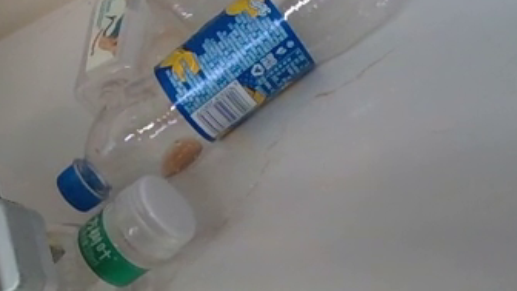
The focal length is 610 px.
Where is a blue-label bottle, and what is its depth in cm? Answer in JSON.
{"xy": [236, 65], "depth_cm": 33.1}
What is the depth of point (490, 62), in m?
0.299
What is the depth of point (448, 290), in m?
0.258
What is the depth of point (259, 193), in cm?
34.5
